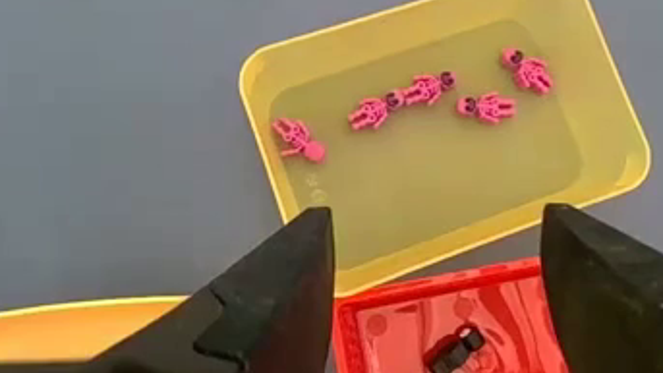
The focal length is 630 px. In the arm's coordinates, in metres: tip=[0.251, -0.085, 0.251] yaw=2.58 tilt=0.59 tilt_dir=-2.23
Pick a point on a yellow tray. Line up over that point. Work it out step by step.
Yellow tray: at (441, 151)
Spot straight below the gripper: (364, 273)
Offset right in the image: about 0.045 m
Offset up in the image: about 0.071 m
Image right, in the arm's axes = (cos(yaw), sin(yaw)) = (cos(2.58), sin(2.58)) = (-0.846, 0.533)
Image up, in the arm's axes = (-sin(yaw), cos(yaw)) = (-0.533, -0.846)
Move = offset right * image right + offset up * image up = 0.045 * (-0.846, 0.533) + 0.071 * (-0.533, -0.846) = (-0.076, -0.036) m
New position = tip + move = (0.251, -0.085) + (-0.076, -0.036) = (0.175, -0.121) m
Distance to move = sqrt((-0.076)^2 + (-0.036)^2) = 0.084 m
Lined up already (within 0.02 m)? 0.084 >= 0.02, so no
